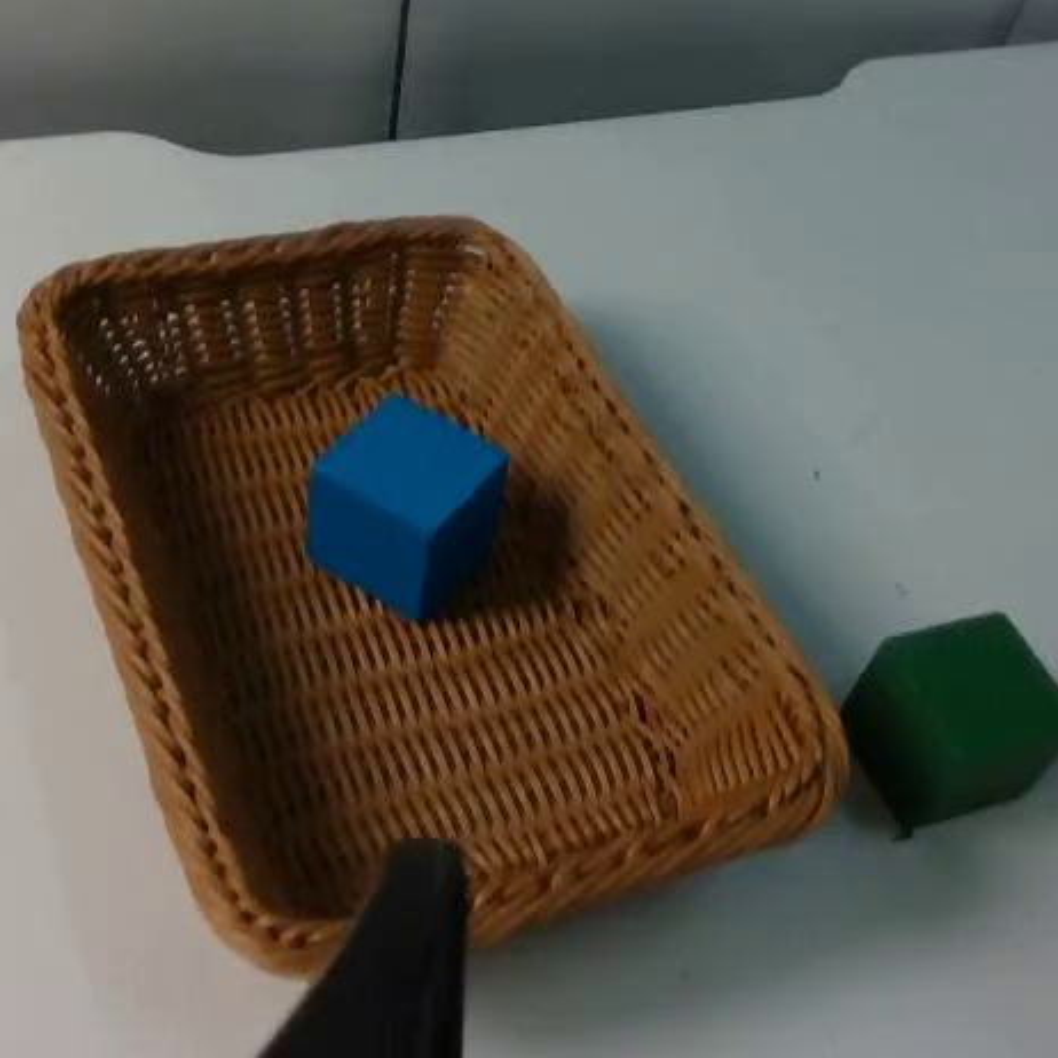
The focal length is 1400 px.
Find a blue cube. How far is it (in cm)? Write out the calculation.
Pixel: (408, 507)
Edge pixels: (355, 588), (452, 419)
Size in pixels = √((452 − 355)² + (588 − 419)²) = 195 px
True size ≈ 7.0 cm
Depth = focal length × true size ÷ size in pixels = 1400 × 7.0 ÷ 195 = 50.3 cm
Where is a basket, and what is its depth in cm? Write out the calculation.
Pixel: (143, 580)
Edge pixels: (115, 659), (671, 474)
Size in pixels = √((671 − 115)² + (659 − 474)²) = 586 px
True size ≈ 20.0 cm
Depth = focal length × true size ÷ size in pixels = 1400 × 20.0 ÷ 586 = 47.8 cm
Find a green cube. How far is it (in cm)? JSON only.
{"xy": [960, 722], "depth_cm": 45.8}
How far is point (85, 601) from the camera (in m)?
0.509
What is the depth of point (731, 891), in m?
0.463
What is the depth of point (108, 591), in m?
0.435
